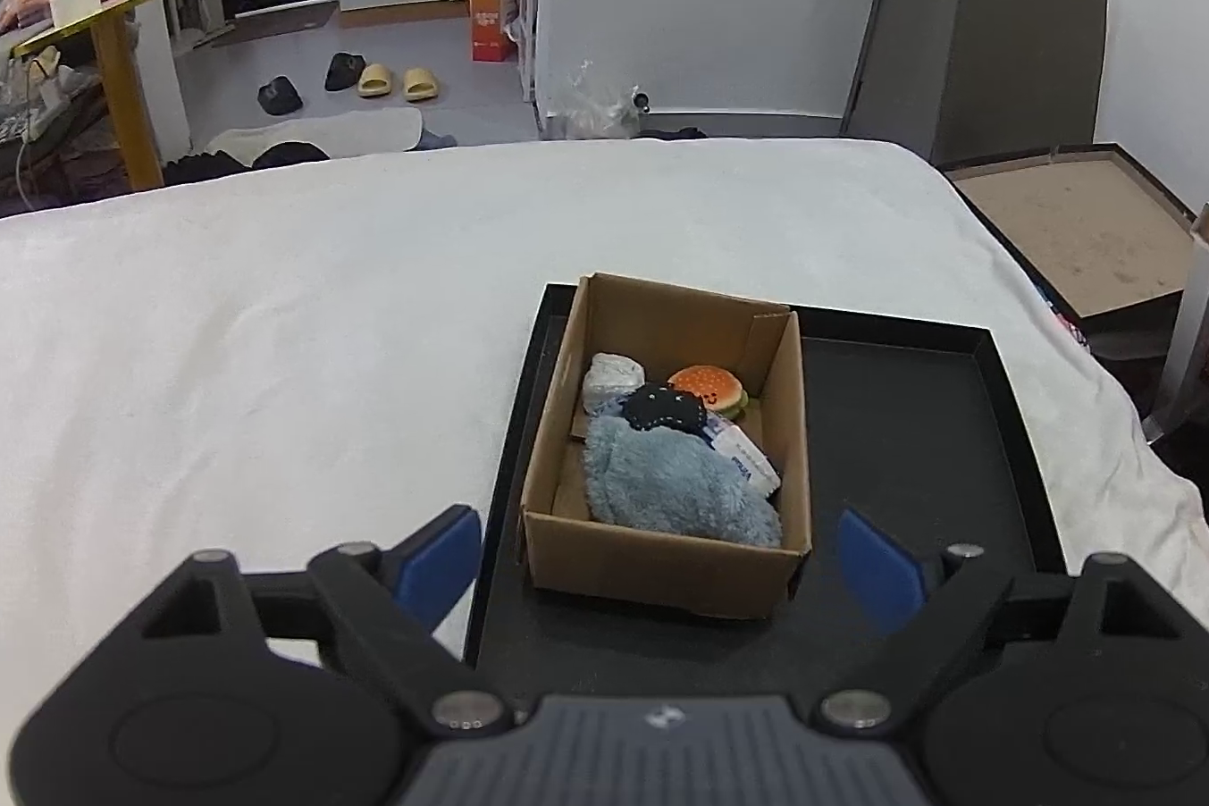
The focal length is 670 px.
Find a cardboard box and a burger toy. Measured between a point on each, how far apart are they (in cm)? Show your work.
Cardboard box: pixel (662, 569), depth ~ 32.9 cm
Burger toy: pixel (708, 388), depth ~ 47.0 cm
Offset across the image ~ 9.3 cm
Depth offset = 47.0 - 32.9 = 14.1 cm
Straight-line distance = sqrt(offset across the image**2 + depth offset**2) = sqrt(9.3**2 + 14.1**2) = 16.9 cm
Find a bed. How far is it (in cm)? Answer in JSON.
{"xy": [224, 340], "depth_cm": 50.4}
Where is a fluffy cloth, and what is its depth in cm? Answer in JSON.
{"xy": [671, 490], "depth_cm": 37.1}
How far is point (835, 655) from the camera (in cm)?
38.0
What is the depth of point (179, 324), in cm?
50.9
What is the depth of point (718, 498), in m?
0.364
